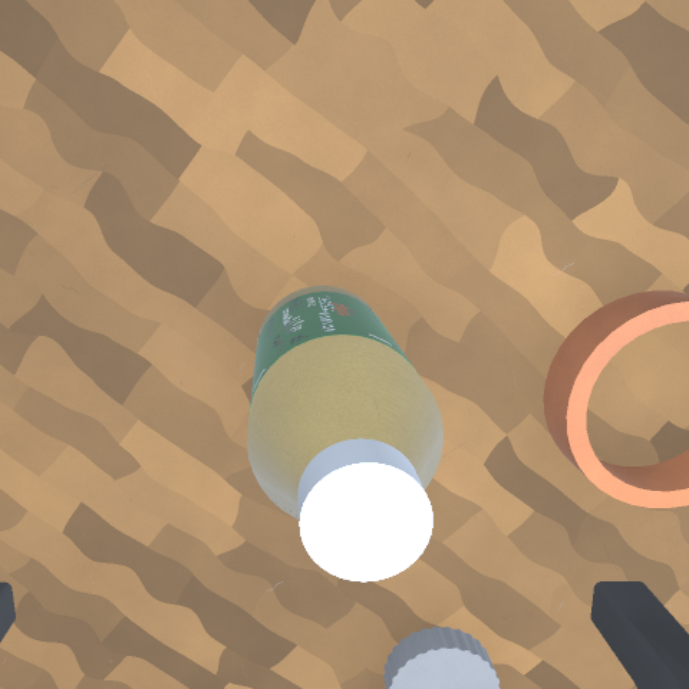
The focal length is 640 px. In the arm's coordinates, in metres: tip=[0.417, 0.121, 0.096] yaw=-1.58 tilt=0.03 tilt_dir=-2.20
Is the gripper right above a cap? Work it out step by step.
Cap: pixel (439, 662)
Spot straight below the gripper: (291, 466)
Error right in the picture ≈ 0.073 m
Error up in the picture ≈ -0.159 m
Picture right, in the arm's axes = (cos(yaw), sin(yaw)) = (cos(-1.58), sin(-1.58)) = (-0.009, -1.000)
Picture up, in the arm's axes = (-sin(yaw), cos(yaw)) = (1.000, -0.009)
Move = error right × picture right + error up × picture up = 0.073 × (-0.009, -1.000) + (-0.159) × (1.000, -0.009) = (-0.160, -0.072) m
New position = tip + move = (0.417, 0.121) + (-0.160, -0.072) = (0.257, 0.049) m
Length of the move = √((-0.160)² + (-0.072)²) = 0.175 m
Lined up (within 0.02 m)? 0.175 ≥ 0.02, so no
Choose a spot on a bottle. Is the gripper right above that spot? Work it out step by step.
Bottle: pixel (343, 434)
Spot straight below the gripper: (291, 466)
Error right in the picture ≈ 0.013 m
Error up in the picture ≈ 0.010 m
Picture right, in the arm's axes = (cos(yaw), sin(yaw)) = (cos(-1.58), sin(-1.58)) = (-0.009, -1.000)
Picture up, in the arm's axes = (-sin(yaw), cos(yaw)) = (1.000, -0.009)
Move = error right × picture right + error up × picture up = 0.013 × (-0.009, -1.000) + 0.010 × (1.000, -0.009) = (0.010, -0.013) m
New position = tip + move = (0.417, 0.121) + (0.010, -0.013) = (0.427, 0.108) m
Length of the move = √(0.010² + (-0.013)²) = 0.016 m
Lined up (within 0.02 m)? 0.016 < 0.02, so yes
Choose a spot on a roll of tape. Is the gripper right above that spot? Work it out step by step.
Roll of tape: pixel (579, 375)
Spot straight below the gripper: (291, 466)
Error right in the picture ≈ 0.121 m
Error up in the picture ≈ -0.010 m (as if seen from straight overhead; perspective puts the point's pixel above the landing spot)
Picture right, in the arm's axes = (cos(yaw), sin(yaw)) = (cos(-1.58), sin(-1.58)) = (-0.009, -1.000)
Picture up, in the arm's axes = (-sin(yaw), cos(yaw)) = (1.000, -0.009)
Move = error right × picture right + error up × picture up = 0.121 × (-0.009, -1.000) + (-0.010) × (1.000, -0.009) = (-0.011, -0.121) m
New position = tip + move = (0.417, 0.121) + (-0.011, -0.121) = (0.406, 0.000) m
Length of the move = √((-0.011)² + (-0.121)²) = 0.121 m
Lined up (within 0.02 m)? 0.121 ≥ 0.02, so no
